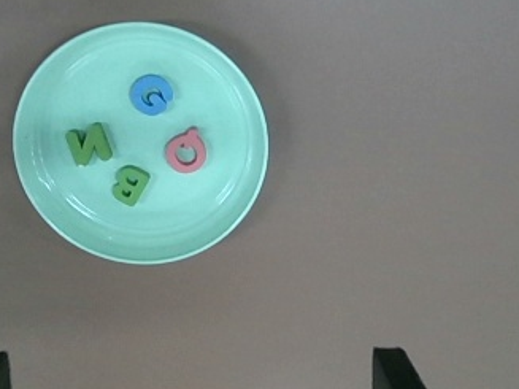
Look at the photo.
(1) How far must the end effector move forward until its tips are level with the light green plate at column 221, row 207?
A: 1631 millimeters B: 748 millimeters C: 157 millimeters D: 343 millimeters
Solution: D
